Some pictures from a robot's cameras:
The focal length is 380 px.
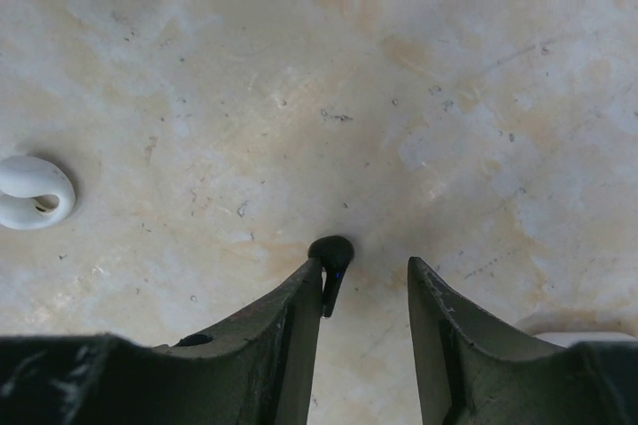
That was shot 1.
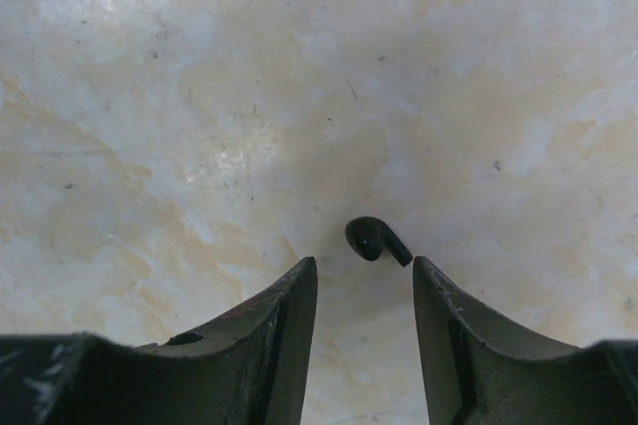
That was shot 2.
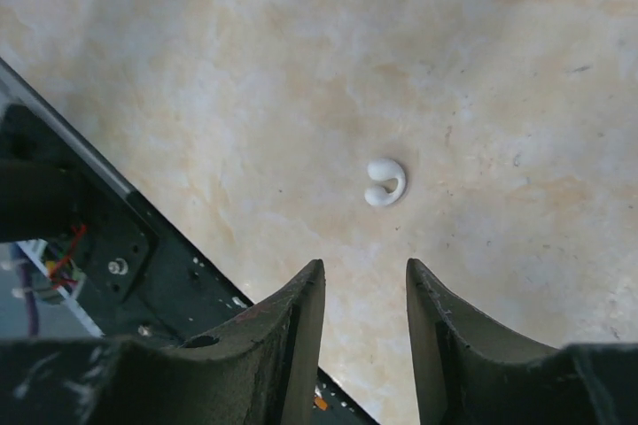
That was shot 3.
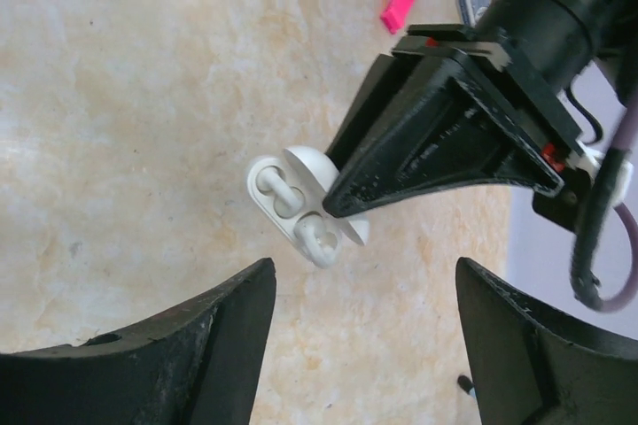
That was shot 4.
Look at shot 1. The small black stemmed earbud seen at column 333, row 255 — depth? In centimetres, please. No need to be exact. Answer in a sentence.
The camera sees the small black stemmed earbud seen at column 333, row 255 at a depth of 15 centimeters.
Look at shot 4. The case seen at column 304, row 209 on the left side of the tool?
Yes.
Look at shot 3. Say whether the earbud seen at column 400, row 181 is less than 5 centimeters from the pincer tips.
No.
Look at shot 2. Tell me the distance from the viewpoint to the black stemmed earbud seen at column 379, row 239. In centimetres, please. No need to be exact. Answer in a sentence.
Measured from the camera, the black stemmed earbud seen at column 379, row 239 is 16 centimeters away.
